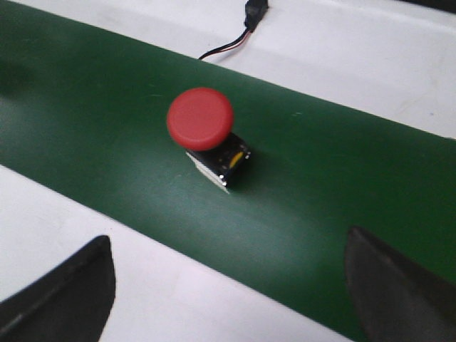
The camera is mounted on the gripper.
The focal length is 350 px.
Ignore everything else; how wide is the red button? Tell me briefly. Looks like 3.4 cm.
